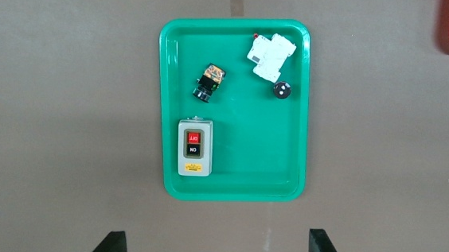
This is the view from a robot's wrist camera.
- Work out how far the green tray is from the camera's viewpoint. [centimeters] Use a full sentence.
- The distance from the camera to the green tray is 59.4 cm.
- Judging by the image, how wide do you think the green tray is in centimeters? Use a full sentence.
- The breadth of the green tray is about 26.4 cm.
